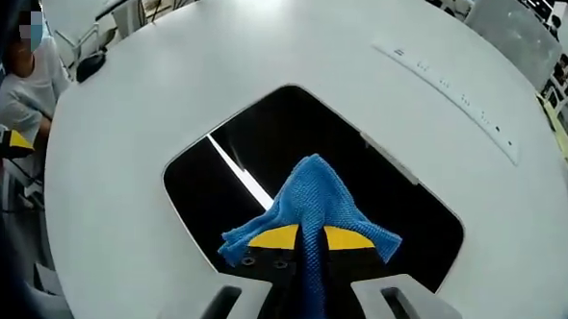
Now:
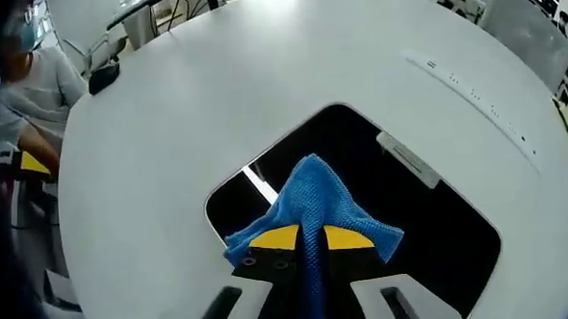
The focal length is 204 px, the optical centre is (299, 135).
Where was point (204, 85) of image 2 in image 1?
[184, 71]
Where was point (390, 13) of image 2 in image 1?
[371, 7]
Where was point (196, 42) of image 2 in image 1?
[180, 32]
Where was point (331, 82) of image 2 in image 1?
[301, 68]
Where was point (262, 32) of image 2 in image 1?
[242, 22]
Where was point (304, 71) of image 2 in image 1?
[277, 58]
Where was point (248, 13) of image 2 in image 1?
[231, 5]
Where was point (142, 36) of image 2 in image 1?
[130, 27]
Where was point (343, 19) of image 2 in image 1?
[322, 11]
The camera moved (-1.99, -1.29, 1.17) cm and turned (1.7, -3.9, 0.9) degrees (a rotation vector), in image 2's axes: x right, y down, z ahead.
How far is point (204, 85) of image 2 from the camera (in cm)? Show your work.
In image 1: (184, 71)
Lens distortion: too large to triangulate
Depth by eye ≈ 23.5 cm
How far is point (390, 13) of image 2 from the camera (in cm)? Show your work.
In image 1: (371, 7)
Lens distortion: too large to triangulate
Depth by eye ≈ 39.0 cm
